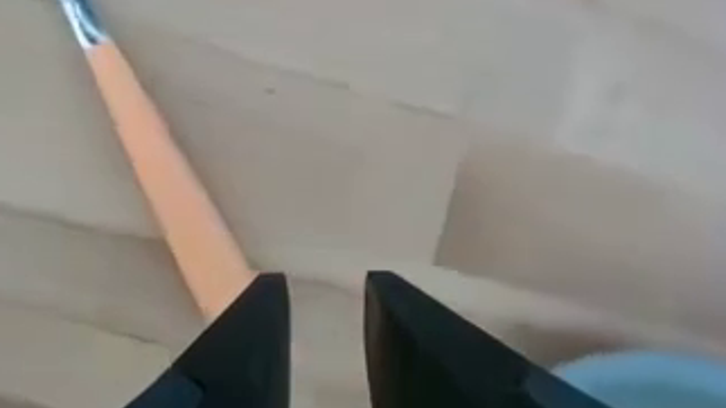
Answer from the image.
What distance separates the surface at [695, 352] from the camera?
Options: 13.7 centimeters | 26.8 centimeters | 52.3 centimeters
26.8 centimeters
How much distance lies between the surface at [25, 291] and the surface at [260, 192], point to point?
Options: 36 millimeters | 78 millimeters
78 millimeters
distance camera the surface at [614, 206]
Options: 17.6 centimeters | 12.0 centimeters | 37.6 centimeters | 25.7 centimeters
25.7 centimeters
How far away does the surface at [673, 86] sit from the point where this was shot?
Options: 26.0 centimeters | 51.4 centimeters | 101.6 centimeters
26.0 centimeters
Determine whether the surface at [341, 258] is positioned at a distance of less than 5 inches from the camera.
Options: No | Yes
No
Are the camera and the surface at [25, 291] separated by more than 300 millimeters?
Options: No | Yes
No
